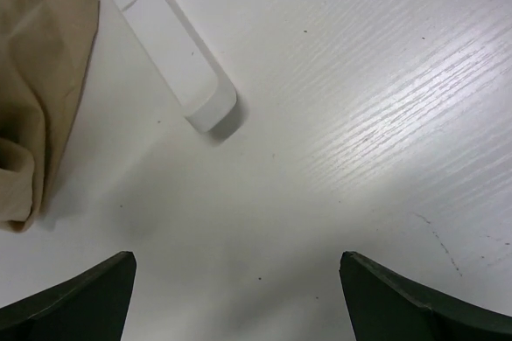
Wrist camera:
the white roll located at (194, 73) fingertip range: 4 in
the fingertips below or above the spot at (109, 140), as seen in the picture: below
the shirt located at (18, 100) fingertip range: 9 in
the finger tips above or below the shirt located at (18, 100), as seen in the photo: below
